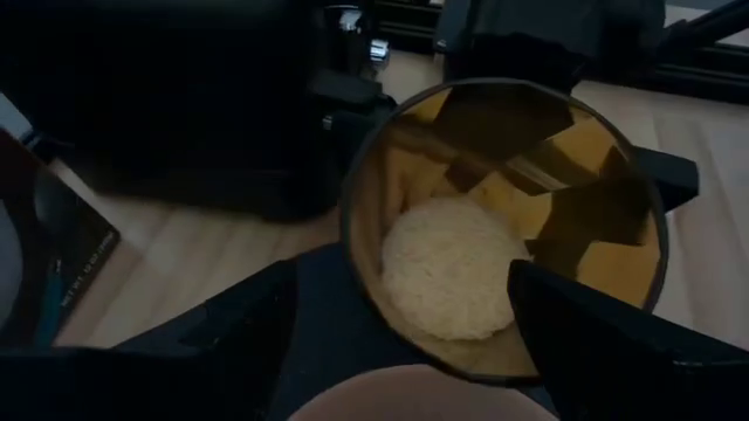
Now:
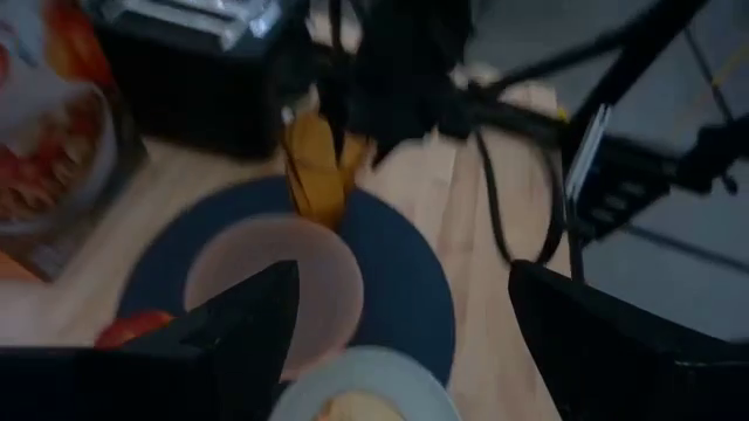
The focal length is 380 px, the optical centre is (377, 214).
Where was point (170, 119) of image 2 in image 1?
[143, 163]
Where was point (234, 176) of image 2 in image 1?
[272, 247]
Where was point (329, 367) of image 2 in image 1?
out of view
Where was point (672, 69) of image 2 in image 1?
out of view
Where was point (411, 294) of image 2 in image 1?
out of view
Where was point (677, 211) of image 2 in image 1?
out of view
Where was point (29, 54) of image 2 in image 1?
out of view
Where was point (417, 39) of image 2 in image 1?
out of view
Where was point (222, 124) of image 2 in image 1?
[234, 161]
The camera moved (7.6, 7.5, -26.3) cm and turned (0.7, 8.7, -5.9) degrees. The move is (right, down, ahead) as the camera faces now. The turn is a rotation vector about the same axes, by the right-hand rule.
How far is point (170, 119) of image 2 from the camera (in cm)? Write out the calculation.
Same point in image 1: (143, 163)
Lens distortion: small
Without the rotation = (143, 163) rotated by (-0.7, -8.7, 5.9) degrees = (63, 132)
Disparity in x = 63 - 170 = -107 px
Pixels from centre = 63 - 377 = -314 px
Depth = (focal length · move right - pixels from centre · move ahead) / disparity = (380 · 7.6 - (-314) · (-26.3)) / (-107) = (2888 - 8258.2) / (-107) = -5370.2 / (-107) = 50.2 cm
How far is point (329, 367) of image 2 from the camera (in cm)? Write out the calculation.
Same point in image 1: out of view, so can't triangulate
Estimated depth ≈ 39.7 cm
